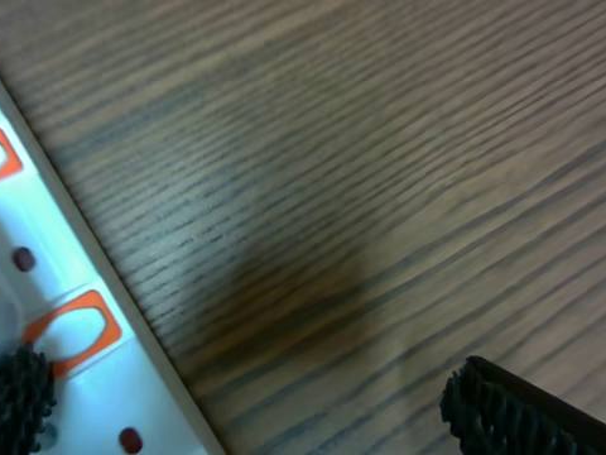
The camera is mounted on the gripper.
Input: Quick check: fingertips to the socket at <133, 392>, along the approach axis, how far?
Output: 0.006 m.
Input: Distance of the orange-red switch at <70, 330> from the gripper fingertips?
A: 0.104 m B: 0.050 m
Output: B
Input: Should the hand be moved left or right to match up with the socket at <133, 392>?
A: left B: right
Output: A
